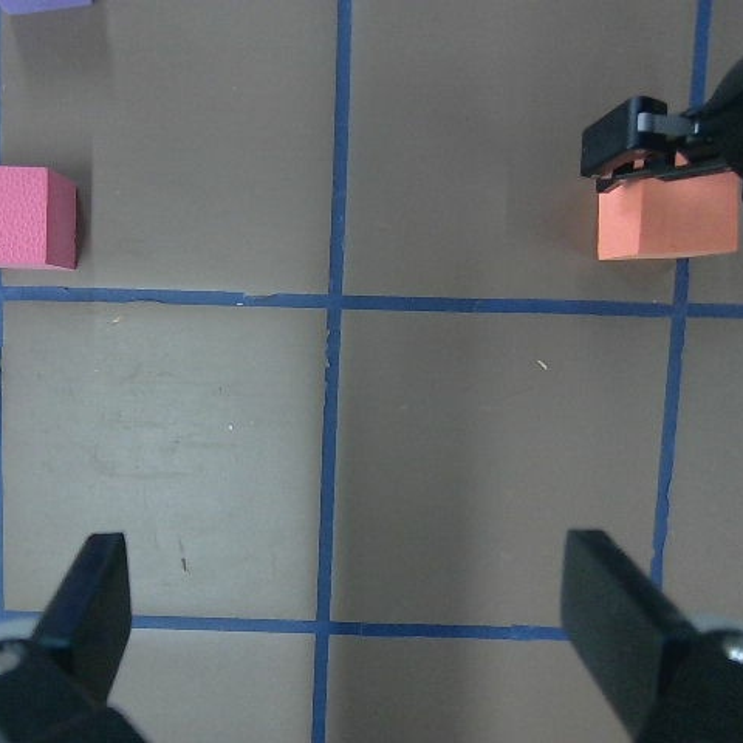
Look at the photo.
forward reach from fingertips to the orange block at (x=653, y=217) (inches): 12.1
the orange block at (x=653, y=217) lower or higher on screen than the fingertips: higher
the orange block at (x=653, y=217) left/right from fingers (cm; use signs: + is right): 20.1
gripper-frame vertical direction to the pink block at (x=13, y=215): up
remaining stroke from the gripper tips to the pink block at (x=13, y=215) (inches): 12.0
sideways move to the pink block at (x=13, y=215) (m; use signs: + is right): -0.191
